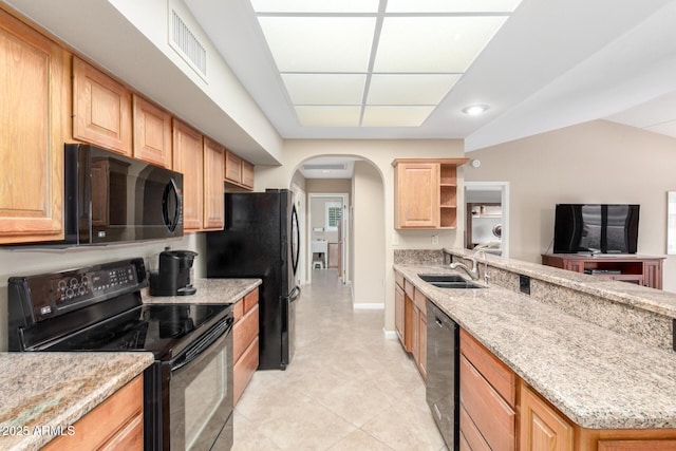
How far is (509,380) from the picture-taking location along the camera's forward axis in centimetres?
114

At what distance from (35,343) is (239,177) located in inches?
83.4

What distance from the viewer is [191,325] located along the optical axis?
1491 millimetres

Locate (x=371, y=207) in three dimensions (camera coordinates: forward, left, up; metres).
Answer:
(4.91, -0.55, 0.30)

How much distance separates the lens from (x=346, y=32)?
1.60 m

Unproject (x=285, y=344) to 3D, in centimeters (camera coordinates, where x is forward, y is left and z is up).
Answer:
(279, 49, -112)

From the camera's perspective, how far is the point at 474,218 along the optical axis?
8.30 metres

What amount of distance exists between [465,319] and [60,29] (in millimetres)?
2112

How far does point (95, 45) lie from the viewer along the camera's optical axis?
118 cm

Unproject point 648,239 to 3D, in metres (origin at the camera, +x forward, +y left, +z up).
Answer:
(5.06, -5.30, -0.23)

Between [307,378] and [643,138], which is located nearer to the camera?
[307,378]

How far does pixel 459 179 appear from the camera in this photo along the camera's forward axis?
3635mm

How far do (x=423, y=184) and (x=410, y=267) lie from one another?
970 millimetres

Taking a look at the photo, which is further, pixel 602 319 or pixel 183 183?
pixel 183 183

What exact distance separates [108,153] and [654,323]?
2.33m

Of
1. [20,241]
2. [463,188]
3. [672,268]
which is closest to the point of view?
[20,241]

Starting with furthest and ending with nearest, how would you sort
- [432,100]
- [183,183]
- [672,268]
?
1. [672,268]
2. [432,100]
3. [183,183]

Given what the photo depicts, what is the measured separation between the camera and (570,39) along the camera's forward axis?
162cm

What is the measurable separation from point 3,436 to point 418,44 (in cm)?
223

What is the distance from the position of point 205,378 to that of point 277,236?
4.70 feet

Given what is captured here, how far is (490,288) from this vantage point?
226cm

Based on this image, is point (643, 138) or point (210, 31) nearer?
point (210, 31)

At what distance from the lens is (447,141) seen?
3.62m
